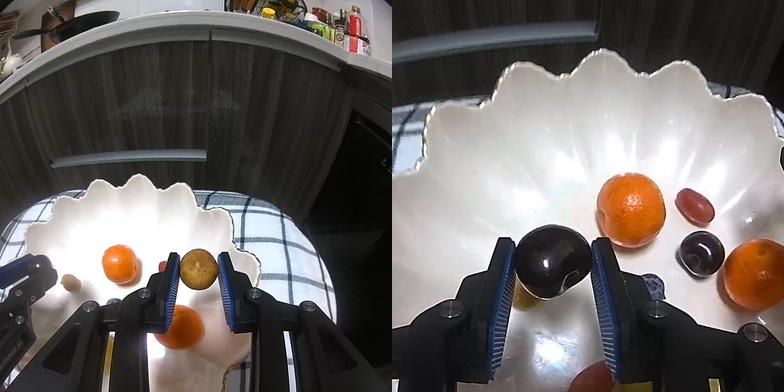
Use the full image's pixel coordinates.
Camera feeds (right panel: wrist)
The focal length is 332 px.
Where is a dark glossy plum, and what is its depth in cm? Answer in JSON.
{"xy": [552, 267], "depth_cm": 11.0}
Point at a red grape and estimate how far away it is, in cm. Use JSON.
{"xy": [693, 205], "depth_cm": 20.6}
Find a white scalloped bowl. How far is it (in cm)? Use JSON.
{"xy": [503, 142], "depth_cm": 21.5}
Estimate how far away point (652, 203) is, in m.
0.177
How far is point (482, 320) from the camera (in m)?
0.073
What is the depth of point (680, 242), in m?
0.204
